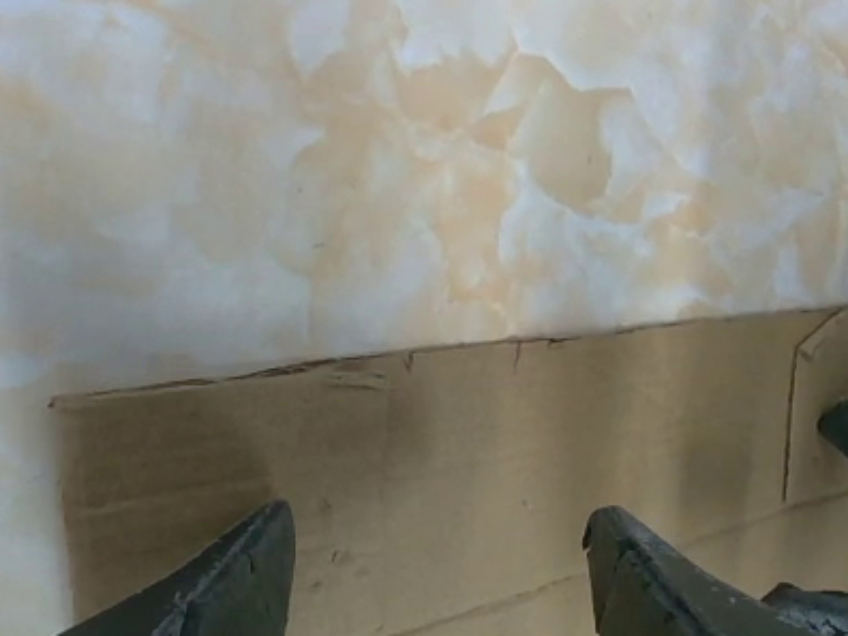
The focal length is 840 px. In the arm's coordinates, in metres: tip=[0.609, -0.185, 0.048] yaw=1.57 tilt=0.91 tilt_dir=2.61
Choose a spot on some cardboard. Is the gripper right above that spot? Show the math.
Cardboard: at (444, 474)
Going straight down, the gripper lands at: (386, 504)
Offset right in the image ≈ 0.014 m
Offset up in the image ≈ 0.005 m
Image right, in the arm's axes = (cos(yaw), sin(yaw)) = (cos(1.57), sin(1.57)) = (0.001, 1.000)
Image up, in the arm's axes = (-sin(yaw), cos(yaw)) = (-1.000, 0.001)
Move = offset right × image right + offset up × image up = 0.014 × (0.001, 1.000) + 0.005 × (-1.000, 0.001) = (-0.005, 0.014) m
New position = tip + move = (0.609, -0.185) + (-0.005, 0.014) = (0.604, -0.171) m
Length of the move = √((-0.005)² + 0.014²) = 0.015 m
Lined up (within 0.02 m)? 0.015 < 0.02, so yes
